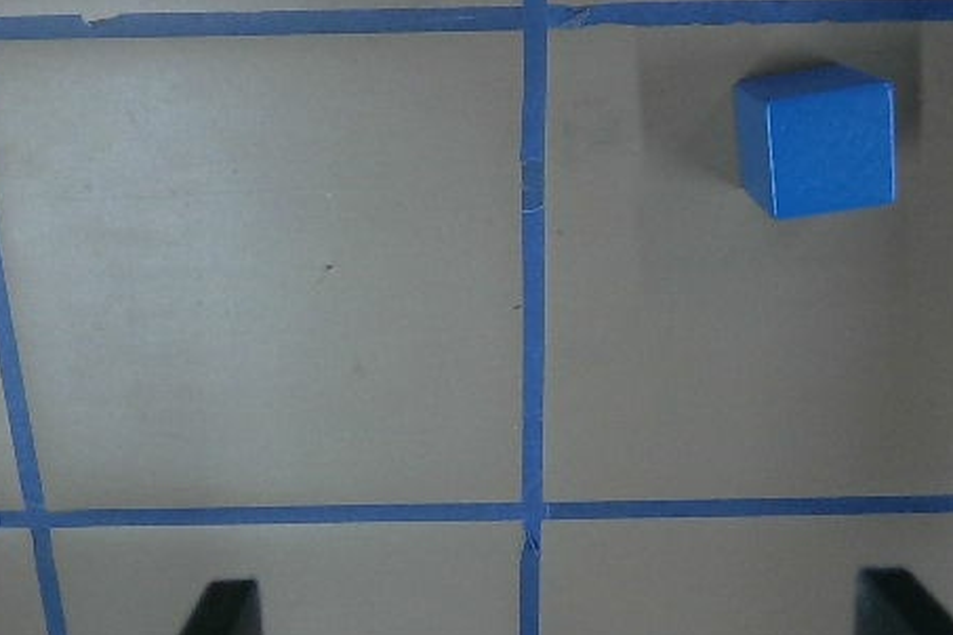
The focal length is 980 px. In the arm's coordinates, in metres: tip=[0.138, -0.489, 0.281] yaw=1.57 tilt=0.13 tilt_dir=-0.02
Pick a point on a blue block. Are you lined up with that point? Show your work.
Blue block: at (815, 127)
Spot straight below the gripper: (507, 219)
Gap right in the image ≈ 0.117 m
Gap up in the image ≈ 0.045 m
Image right, in the arm's axes = (cos(yaw), sin(yaw)) = (cos(1.57), sin(1.57)) = (0.001, 1.000)
Image up, in the arm's axes = (-sin(yaw), cos(yaw)) = (-1.000, 0.001)
Move = gap right × image right + gap up × image up = 0.117 × (0.001, 1.000) + 0.045 × (-1.000, 0.001) = (-0.045, 0.117) m
New position = tip + move = (0.138, -0.489) + (-0.045, 0.117) = (0.093, -0.372) m
Length of the move = √((-0.045)² + 0.117²) = 0.125 m
Lined up (within 0.02 m)? 0.125 ≥ 0.02, so no
